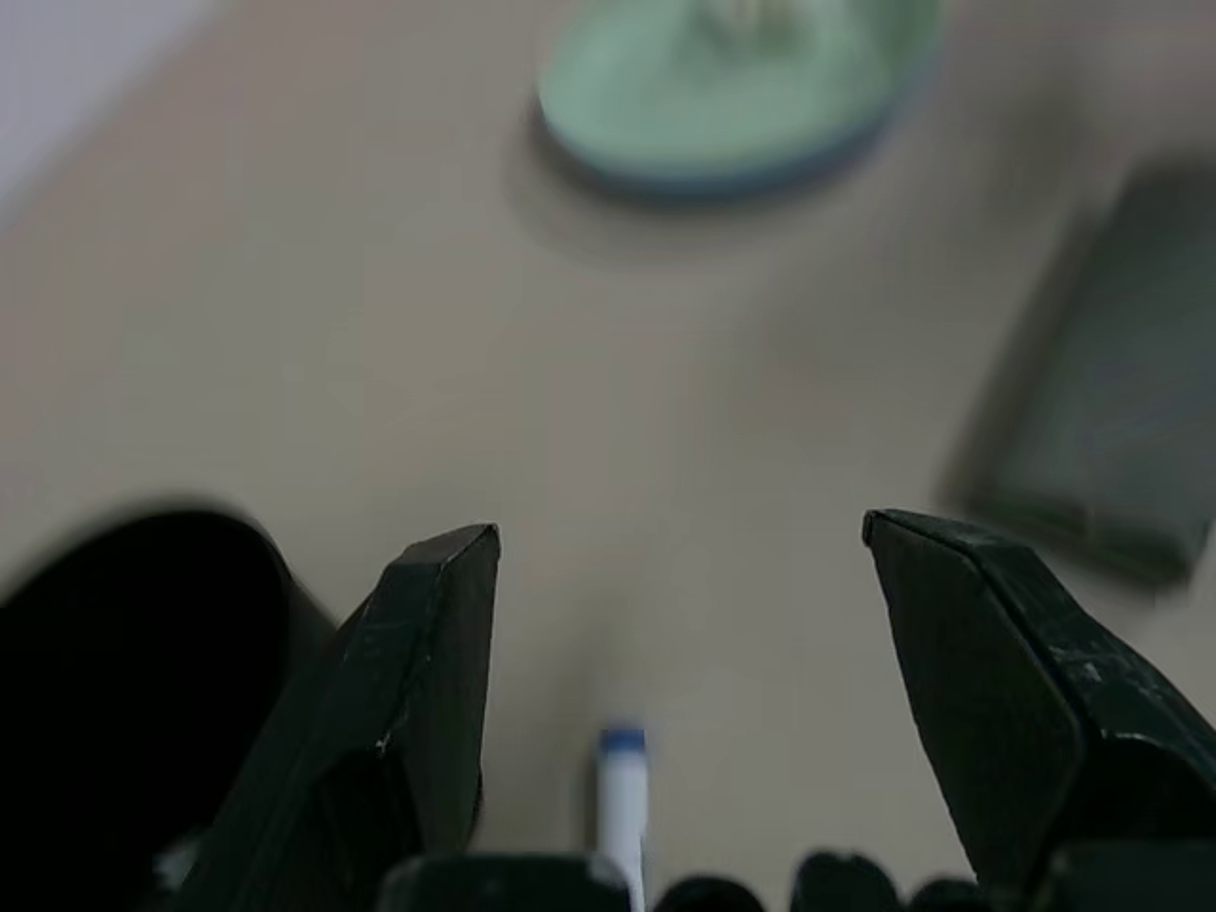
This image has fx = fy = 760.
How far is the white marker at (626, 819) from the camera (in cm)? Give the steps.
Actual size ≈ 1.4 cm
Opposite edges: (597, 819), (646, 819)
Apparent size = 646 − 597 = 49 px
Depth = focal length × actual size ÷ apparent size = 760 × 1.4 ÷ 49 = 21.7 cm
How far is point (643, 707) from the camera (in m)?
0.23
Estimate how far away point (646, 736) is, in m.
0.22
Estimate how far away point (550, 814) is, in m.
0.22
